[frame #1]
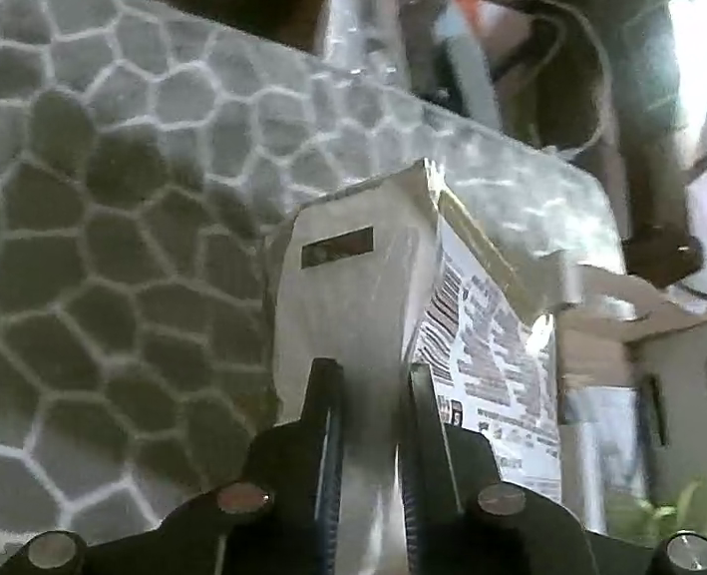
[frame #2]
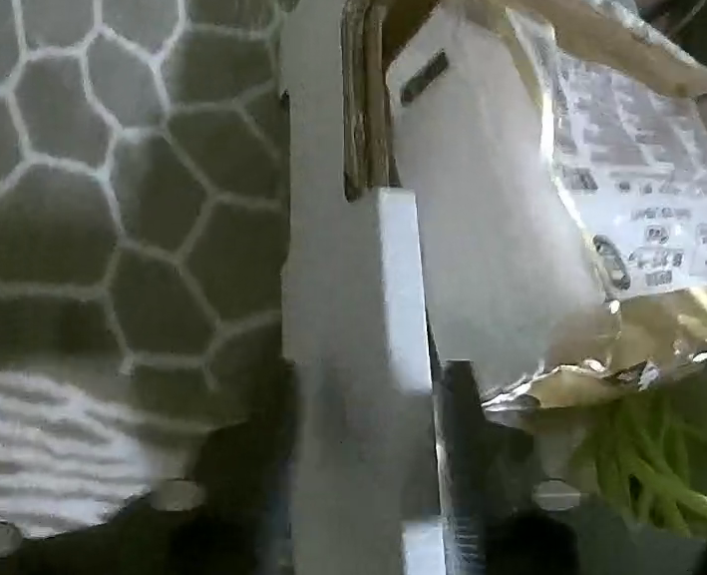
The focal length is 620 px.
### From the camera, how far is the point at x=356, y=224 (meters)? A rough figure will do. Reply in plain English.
About 0.12m from the camera.

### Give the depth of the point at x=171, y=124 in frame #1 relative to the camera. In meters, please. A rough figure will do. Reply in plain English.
I'd estimate 0.24m.

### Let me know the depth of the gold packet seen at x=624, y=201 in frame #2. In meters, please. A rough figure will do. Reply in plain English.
The camera is 0.16m from the gold packet seen at x=624, y=201 in frame #2.

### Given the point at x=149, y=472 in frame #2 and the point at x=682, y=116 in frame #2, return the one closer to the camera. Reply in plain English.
The point at x=149, y=472 in frame #2 is closer to the camera.

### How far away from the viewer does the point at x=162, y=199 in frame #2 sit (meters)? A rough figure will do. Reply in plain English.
The point at x=162, y=199 in frame #2 sits about 0.16m away.

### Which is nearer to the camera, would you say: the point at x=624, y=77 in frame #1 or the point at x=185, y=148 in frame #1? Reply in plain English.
That would be the point at x=185, y=148 in frame #1.

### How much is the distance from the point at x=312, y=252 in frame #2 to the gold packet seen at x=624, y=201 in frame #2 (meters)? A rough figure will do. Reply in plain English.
It comes to 0.09m.

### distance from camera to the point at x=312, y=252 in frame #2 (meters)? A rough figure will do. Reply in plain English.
Around 0.15m.

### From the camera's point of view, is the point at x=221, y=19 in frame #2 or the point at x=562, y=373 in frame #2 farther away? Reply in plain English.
Farther: the point at x=221, y=19 in frame #2

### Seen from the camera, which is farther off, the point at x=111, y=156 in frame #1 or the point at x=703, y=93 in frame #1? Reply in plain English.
The point at x=703, y=93 in frame #1 is more distant.

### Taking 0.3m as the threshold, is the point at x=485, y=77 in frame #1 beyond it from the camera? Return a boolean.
True

